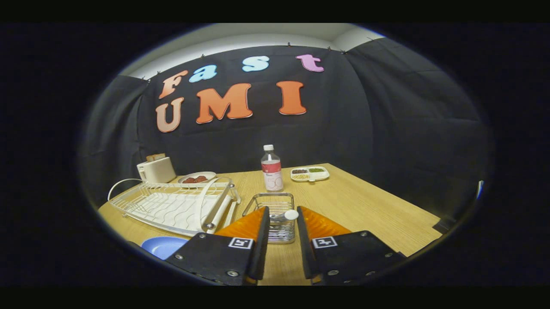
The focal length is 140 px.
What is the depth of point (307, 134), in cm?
79.1
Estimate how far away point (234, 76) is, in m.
0.663
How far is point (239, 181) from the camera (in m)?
0.604
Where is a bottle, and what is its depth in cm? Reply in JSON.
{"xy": [270, 160], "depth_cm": 45.0}
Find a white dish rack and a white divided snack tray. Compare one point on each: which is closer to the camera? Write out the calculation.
White dish rack: at (180, 207), depth ≈ 34.7 cm
White divided snack tray: at (308, 176), depth ≈ 59.3 cm
Depths: 34.7 < 59.3
Closer: white dish rack
